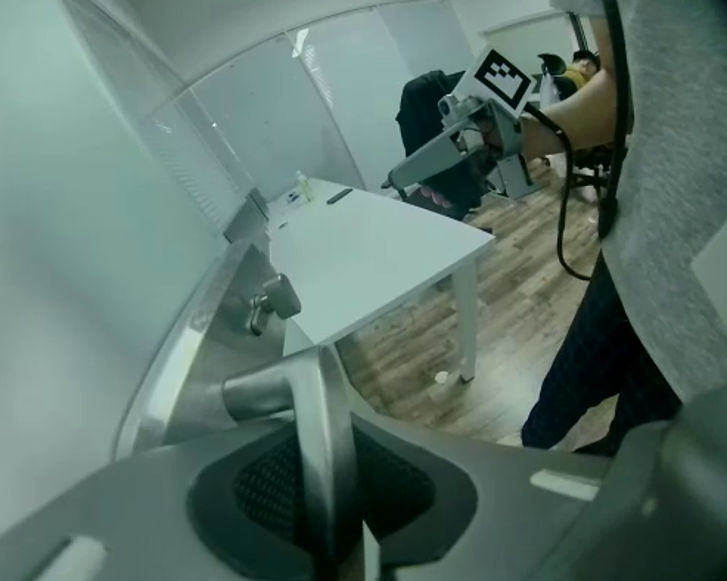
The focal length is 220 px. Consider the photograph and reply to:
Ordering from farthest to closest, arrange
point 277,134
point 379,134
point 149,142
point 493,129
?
1. point 379,134
2. point 277,134
3. point 149,142
4. point 493,129

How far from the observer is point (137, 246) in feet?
0.791

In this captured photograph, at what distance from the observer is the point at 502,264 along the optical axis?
4.311 feet

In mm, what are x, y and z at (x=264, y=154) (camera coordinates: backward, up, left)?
(-1996, 1471, 998)

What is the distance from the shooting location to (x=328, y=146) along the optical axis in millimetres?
2193

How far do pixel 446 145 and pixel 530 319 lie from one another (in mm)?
1120

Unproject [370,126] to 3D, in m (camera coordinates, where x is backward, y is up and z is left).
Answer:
(-2.222, 1.865, -0.136)

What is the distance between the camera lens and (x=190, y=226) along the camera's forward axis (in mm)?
450

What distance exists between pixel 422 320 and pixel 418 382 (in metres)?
0.378

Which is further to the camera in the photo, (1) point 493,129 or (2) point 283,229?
(2) point 283,229

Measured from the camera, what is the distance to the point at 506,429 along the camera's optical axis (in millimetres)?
711

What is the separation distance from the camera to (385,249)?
62.2cm

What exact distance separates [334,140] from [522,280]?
2236 mm

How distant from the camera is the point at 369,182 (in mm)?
2553

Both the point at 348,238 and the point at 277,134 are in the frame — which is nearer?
the point at 348,238

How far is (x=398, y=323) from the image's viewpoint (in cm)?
132.0

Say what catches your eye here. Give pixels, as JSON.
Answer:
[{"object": "lever", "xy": [316, 421]}]

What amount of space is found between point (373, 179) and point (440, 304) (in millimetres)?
1924
